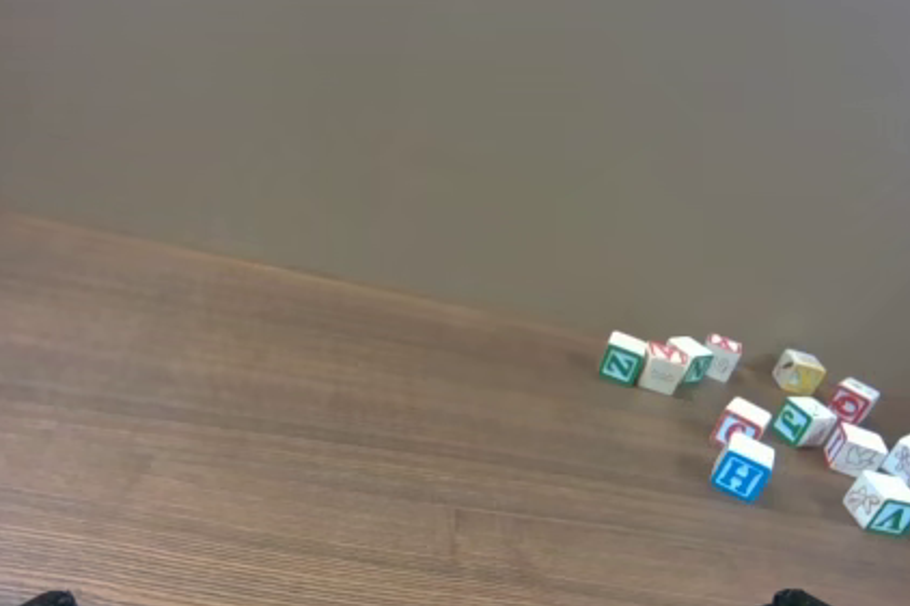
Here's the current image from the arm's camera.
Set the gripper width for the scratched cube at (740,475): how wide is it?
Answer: 0.035 metres.
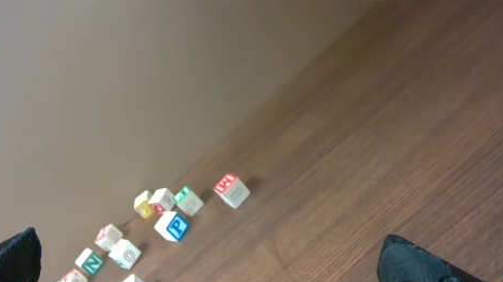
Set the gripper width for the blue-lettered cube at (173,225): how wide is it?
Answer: 0.042 metres.
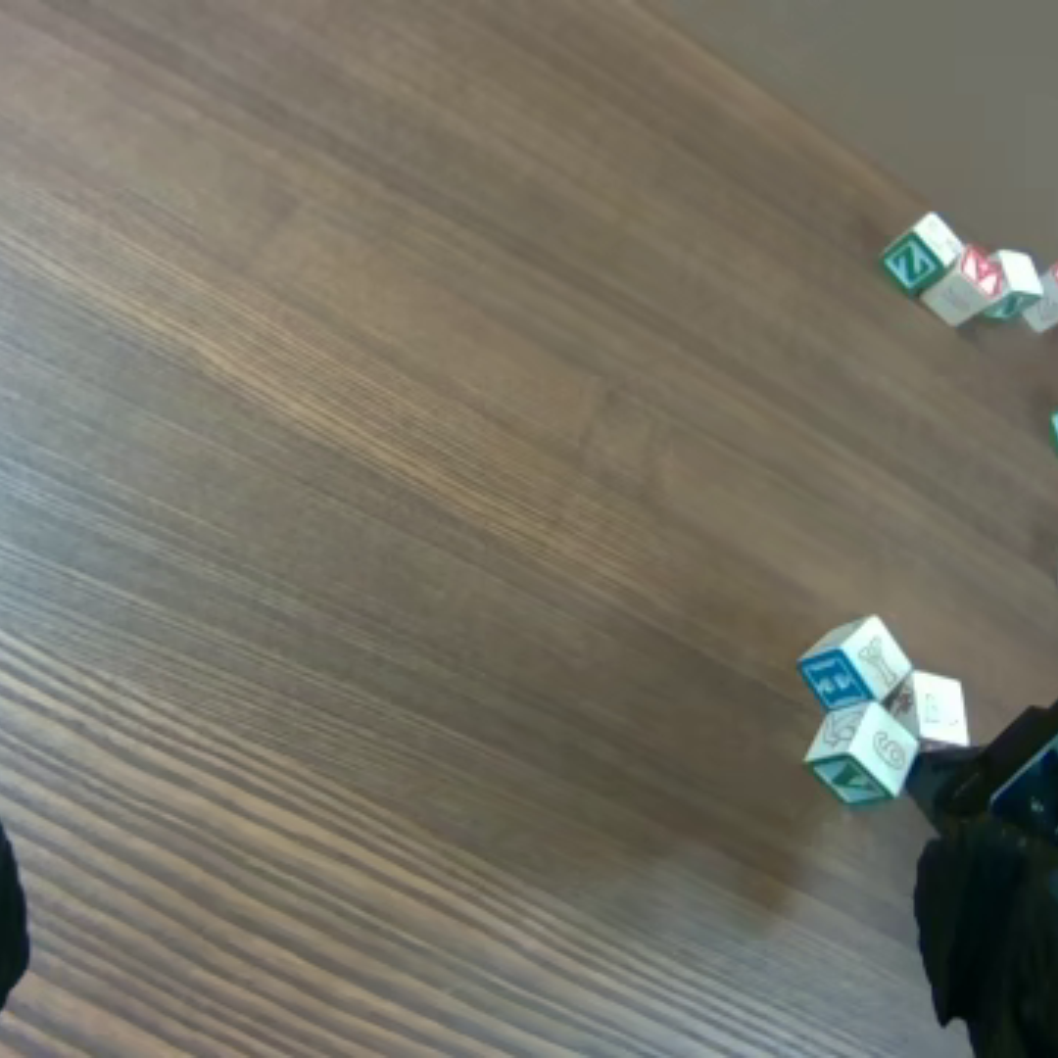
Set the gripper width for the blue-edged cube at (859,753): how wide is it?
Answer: 0.042 metres.
